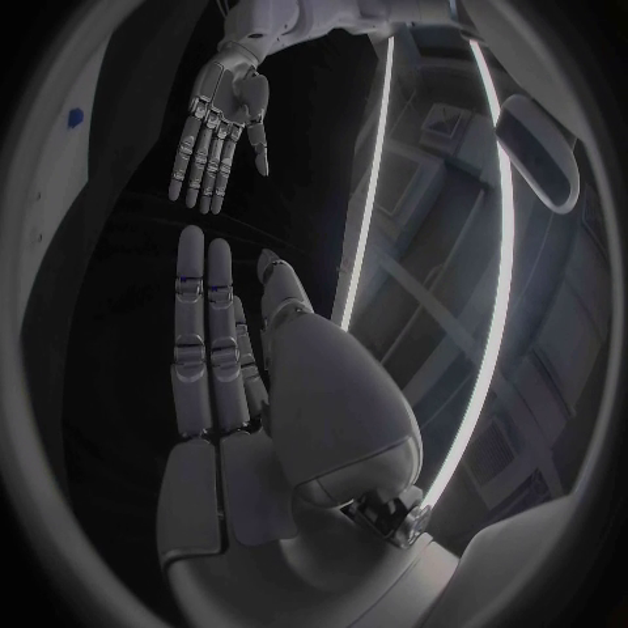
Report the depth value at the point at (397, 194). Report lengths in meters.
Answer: 1.849 m
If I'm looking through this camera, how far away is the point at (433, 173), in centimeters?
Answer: 155.6 cm
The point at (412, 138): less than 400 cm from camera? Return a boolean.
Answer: True
